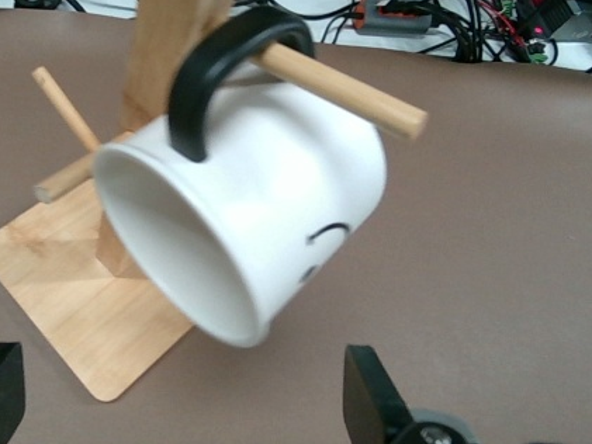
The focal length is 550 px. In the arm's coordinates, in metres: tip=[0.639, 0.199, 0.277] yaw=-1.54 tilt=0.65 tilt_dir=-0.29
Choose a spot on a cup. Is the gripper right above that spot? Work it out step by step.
Cup: pixel (239, 190)
Spot straight below the gripper: (121, 438)
Offset right in the image ~ 0.016 m
Offset up in the image ~ 0.058 m
Image right, in the arm's axes = (cos(yaw), sin(yaw)) = (cos(-1.54), sin(-1.54)) = (0.031, -1.000)
Image up, in the arm's axes = (-sin(yaw), cos(yaw)) = (1.000, 0.031)
Move = offset right * image right + offset up * image up = 0.016 * (0.031, -1.000) + 0.058 * (1.000, 0.031) = (0.058, -0.014) m
Goal = tip + move = (0.639, 0.199) + (0.058, -0.014) = (0.697, 0.185) m
Length of the move = sqrt(0.058**2 + (-0.014)**2) = 0.060 m
Lined up (within 0.02 m)? 0.060 >= 0.02, so no
